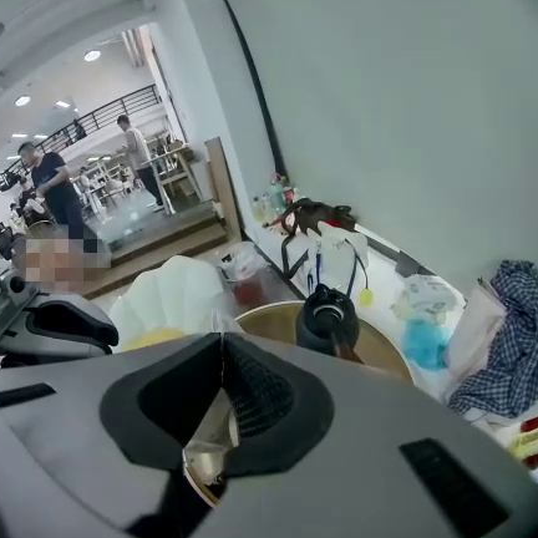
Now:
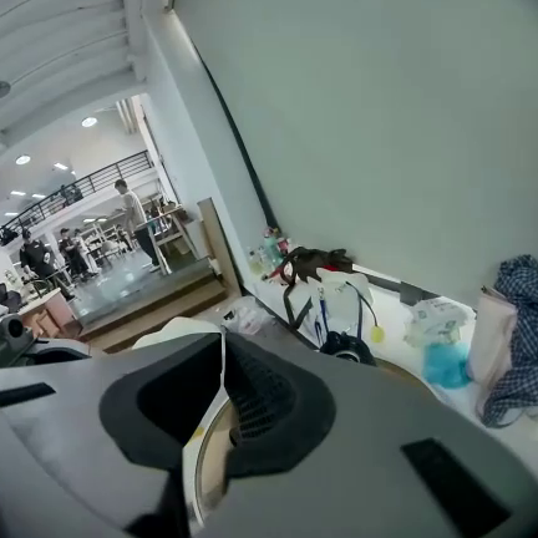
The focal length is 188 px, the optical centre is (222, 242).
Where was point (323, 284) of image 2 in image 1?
[322, 238]
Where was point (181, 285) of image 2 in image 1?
[183, 226]
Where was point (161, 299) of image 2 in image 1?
[163, 238]
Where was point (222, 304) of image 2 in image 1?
[221, 247]
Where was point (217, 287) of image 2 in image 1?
[218, 230]
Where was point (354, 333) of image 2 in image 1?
[344, 290]
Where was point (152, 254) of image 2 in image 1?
[156, 194]
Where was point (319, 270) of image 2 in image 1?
[320, 224]
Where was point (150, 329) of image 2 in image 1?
[150, 266]
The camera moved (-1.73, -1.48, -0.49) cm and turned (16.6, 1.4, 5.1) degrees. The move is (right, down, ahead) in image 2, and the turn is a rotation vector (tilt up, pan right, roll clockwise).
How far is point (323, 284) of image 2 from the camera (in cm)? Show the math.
In image 1: (322, 238)
Lens distortion: too large to triangulate
Depth by eye ~ 65.1 cm
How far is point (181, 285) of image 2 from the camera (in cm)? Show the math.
In image 1: (183, 226)
Lens distortion: small
Corrected for the turn = (183, 226) rotated by (-16.6, -1.4, -5.1) degrees = (178, 285)
Parallax in x = 178 - 181 = -3 px, too small to triangulate
Depth by eye ~ 210.6 cm
